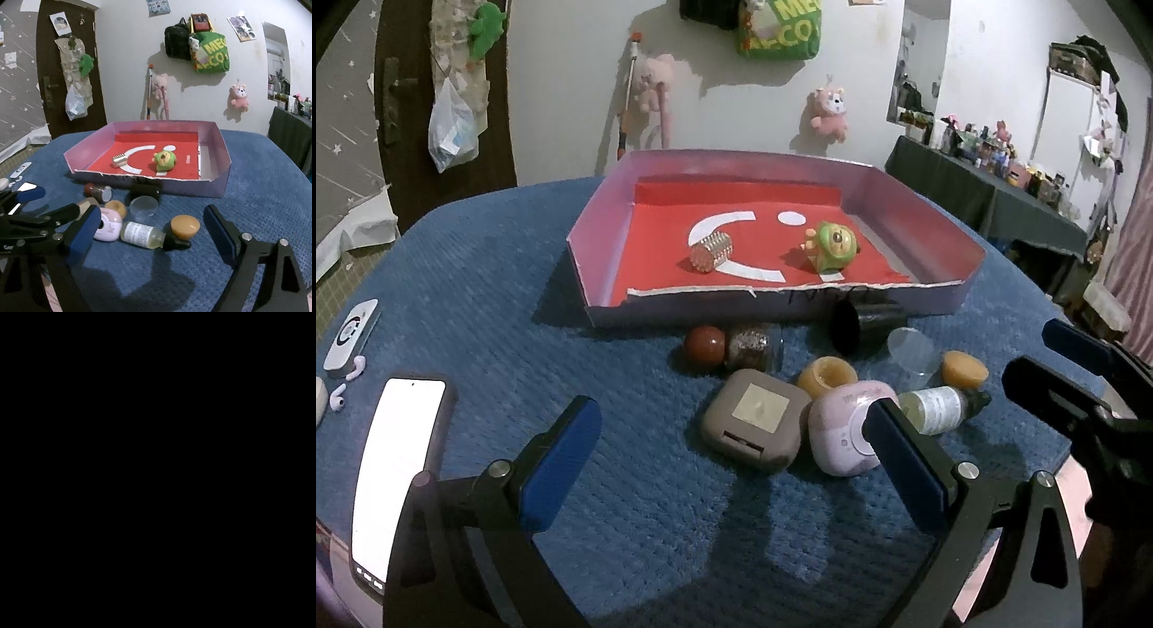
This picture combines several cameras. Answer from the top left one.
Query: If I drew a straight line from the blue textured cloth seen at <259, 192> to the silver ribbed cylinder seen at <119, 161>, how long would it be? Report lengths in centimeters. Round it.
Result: around 30 cm
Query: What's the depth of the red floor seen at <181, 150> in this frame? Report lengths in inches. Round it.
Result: around 15 in
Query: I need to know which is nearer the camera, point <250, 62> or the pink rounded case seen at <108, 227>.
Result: the pink rounded case seen at <108, 227>
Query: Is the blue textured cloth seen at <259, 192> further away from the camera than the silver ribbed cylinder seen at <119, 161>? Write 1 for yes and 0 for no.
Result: 0
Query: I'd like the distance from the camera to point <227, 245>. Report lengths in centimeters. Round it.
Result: around 7 cm
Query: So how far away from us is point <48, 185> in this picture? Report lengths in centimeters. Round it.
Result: around 29 cm
